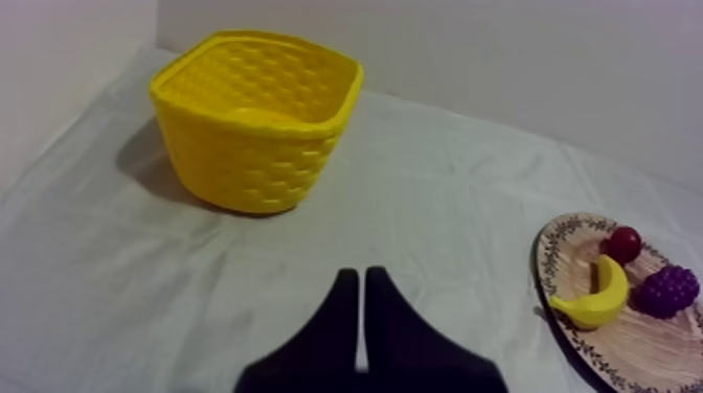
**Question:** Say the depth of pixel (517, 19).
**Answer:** 59.4 cm.

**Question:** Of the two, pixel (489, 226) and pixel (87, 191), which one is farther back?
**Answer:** Pixel (489, 226).

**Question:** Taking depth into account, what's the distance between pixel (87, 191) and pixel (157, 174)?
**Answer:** 8.3 cm.

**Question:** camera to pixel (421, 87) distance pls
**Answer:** 67.7 cm.

